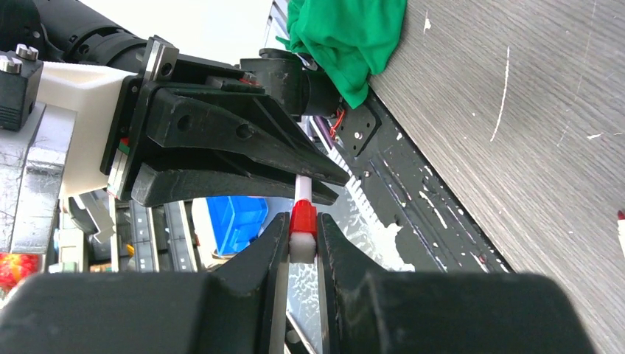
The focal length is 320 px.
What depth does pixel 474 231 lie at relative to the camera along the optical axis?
304 mm

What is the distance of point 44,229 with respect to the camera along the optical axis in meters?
0.102

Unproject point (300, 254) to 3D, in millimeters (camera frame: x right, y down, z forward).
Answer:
(-3, 29, 124)

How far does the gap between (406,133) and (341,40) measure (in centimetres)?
13.6

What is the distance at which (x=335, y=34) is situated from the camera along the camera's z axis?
0.376m

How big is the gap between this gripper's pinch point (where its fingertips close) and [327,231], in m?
0.037

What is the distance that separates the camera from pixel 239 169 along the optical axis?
0.576 feet

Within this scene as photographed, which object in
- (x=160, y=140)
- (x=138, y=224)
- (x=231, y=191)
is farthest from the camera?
(x=138, y=224)

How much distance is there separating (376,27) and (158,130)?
31.0 centimetres

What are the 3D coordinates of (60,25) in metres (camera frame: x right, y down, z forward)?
(-0.135, -0.084, 0.171)

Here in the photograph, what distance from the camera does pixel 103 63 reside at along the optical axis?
16.5cm

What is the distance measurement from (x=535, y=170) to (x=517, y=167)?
0.045ft

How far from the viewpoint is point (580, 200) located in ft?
0.756

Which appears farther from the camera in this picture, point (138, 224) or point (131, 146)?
point (138, 224)

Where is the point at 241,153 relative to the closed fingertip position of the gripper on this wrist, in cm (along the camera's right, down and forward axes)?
(-3.2, -3.3, 1.8)

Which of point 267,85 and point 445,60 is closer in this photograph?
point 445,60

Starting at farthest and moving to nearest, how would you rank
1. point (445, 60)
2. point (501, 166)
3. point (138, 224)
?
point (138, 224)
point (445, 60)
point (501, 166)

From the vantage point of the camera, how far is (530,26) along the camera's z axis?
251 millimetres

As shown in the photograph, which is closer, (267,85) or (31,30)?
(31,30)

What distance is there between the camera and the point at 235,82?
18.6 centimetres

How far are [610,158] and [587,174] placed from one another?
0.053ft

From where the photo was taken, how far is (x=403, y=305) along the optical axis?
3.2cm

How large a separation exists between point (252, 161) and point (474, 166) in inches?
8.73

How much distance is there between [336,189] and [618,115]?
1.093ft

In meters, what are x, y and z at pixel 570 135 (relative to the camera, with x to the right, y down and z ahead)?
(0.193, -0.034, 0.233)

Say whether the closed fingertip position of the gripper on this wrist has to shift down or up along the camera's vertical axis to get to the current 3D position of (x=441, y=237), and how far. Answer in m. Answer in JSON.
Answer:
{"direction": "down", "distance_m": 0.042}

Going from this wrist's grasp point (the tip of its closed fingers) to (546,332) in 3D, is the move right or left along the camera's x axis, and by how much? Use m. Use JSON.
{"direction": "right", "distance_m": 0.026}
